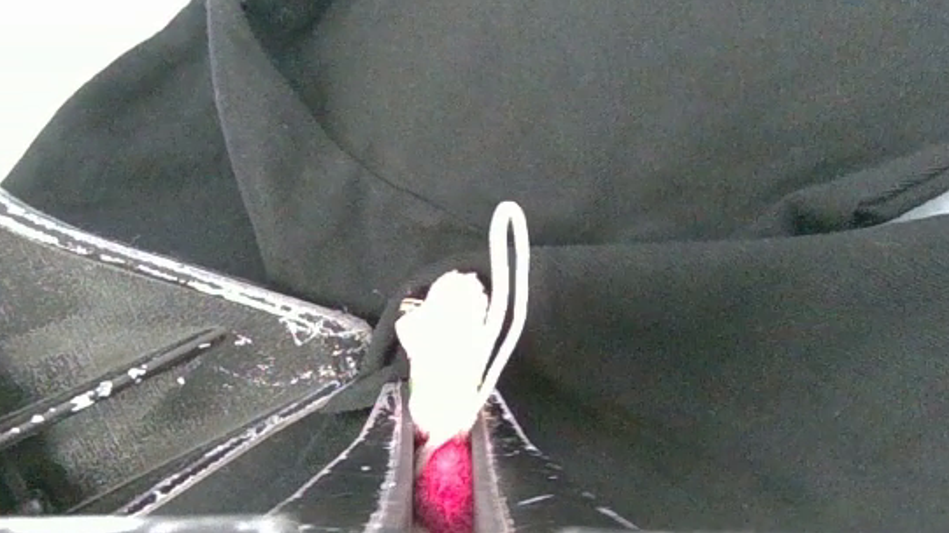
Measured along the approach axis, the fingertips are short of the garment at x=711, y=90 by 57 millimetres.
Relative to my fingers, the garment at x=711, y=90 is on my right.
